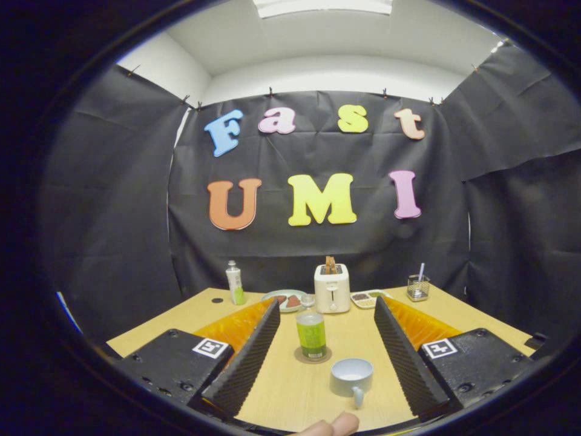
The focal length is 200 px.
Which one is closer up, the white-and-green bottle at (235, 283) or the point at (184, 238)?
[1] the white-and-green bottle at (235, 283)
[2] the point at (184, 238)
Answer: [1] the white-and-green bottle at (235, 283)
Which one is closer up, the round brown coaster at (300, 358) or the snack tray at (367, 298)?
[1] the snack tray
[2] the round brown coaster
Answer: [2] the round brown coaster
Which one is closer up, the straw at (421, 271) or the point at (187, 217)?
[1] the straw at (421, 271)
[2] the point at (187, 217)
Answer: [1] the straw at (421, 271)
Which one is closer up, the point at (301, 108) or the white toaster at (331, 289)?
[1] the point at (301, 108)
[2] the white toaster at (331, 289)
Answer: [2] the white toaster at (331, 289)
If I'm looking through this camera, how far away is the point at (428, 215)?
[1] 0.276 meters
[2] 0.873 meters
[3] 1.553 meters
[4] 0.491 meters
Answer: [2] 0.873 meters
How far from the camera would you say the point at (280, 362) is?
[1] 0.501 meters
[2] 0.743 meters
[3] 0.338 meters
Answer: [3] 0.338 meters
